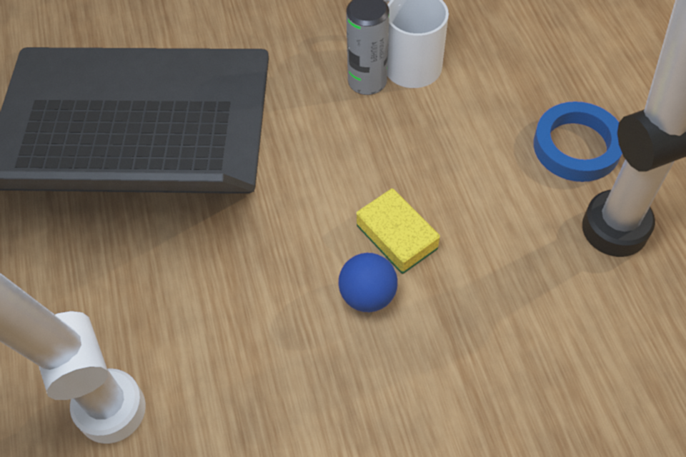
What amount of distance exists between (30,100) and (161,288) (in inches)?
13.69

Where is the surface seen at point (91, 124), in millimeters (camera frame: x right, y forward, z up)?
(-329, 1066, 136)

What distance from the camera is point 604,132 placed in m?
1.04

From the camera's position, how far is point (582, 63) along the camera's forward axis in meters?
1.12

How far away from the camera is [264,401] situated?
87.7 centimetres

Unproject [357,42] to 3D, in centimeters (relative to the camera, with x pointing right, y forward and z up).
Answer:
(1.8, 101.5, 23.1)

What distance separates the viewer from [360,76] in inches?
41.97

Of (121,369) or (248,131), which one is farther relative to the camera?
(248,131)

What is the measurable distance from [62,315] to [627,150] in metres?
0.57

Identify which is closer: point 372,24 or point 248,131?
point 372,24

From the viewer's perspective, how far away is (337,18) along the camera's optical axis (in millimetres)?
1176

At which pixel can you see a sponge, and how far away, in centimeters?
[397,230], 94.9 centimeters

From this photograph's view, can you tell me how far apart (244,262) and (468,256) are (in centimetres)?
26.6

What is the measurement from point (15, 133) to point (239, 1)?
0.37m

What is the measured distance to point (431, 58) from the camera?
3.490 ft

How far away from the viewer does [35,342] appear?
66.5 centimetres

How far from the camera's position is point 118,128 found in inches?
41.79

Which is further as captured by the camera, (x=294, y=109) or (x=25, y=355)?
(x=294, y=109)
